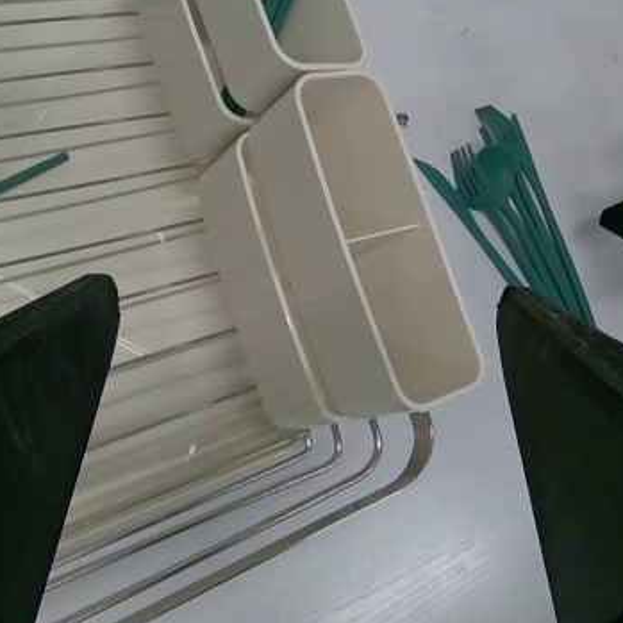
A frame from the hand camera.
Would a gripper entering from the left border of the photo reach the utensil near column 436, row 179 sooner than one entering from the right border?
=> no
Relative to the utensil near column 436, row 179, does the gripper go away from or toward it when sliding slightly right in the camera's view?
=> toward
